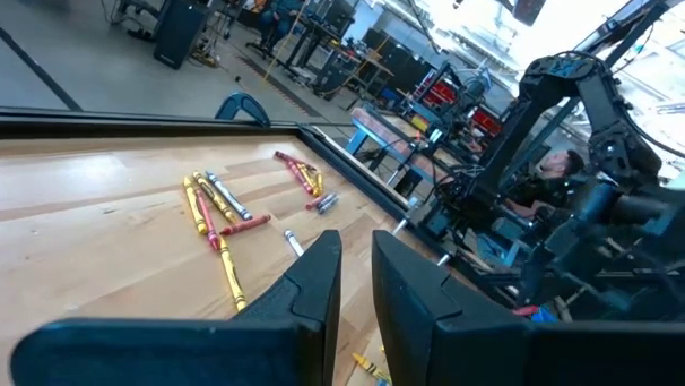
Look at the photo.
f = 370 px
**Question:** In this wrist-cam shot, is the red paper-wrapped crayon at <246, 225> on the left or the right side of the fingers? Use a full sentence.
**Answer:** The red paper-wrapped crayon at <246, 225> lies to the gripper's left.

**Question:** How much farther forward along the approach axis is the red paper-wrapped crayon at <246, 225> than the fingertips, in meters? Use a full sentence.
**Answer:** Only counting the approach direction, the red paper-wrapped crayon at <246, 225> is forward of the fingertip plane by 0.29 m.

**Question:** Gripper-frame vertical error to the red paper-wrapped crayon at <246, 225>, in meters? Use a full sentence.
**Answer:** The up/down move of the end effector in its own frame that lines it up with the red paper-wrapped crayon at <246, 225> is 0.13 m down.

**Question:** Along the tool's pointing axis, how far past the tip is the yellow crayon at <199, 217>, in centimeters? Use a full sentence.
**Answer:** The fingertips would draw even with the yellow crayon at <199, 217> after a forward move of 25 cm.

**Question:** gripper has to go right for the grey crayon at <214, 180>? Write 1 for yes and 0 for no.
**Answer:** 0

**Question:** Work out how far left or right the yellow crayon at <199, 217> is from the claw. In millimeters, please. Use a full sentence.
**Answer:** In the left-right direction, the yellow crayon at <199, 217> is displaced from the claw by 145 mm to the left.

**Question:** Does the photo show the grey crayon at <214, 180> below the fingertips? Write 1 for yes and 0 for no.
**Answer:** 0.

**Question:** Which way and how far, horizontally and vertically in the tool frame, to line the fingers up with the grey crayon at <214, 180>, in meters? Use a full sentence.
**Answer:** The in-plane displacement from the gripper axis to the grey crayon at <214, 180> amounts to 0.15 m to the left and 0.10 m down.

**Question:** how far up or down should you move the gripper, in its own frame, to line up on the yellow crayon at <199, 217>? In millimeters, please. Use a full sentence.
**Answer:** In the gripper's frame, the vertical correction needed to align with the yellow crayon at <199, 217> is 109 mm down.

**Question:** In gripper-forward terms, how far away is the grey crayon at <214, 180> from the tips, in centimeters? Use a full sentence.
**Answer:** Along the gripper's pointing direction, the grey crayon at <214, 180> lies ahead of the fingertips by 34 cm.

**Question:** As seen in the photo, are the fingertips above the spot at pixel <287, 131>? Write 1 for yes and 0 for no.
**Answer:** 0.

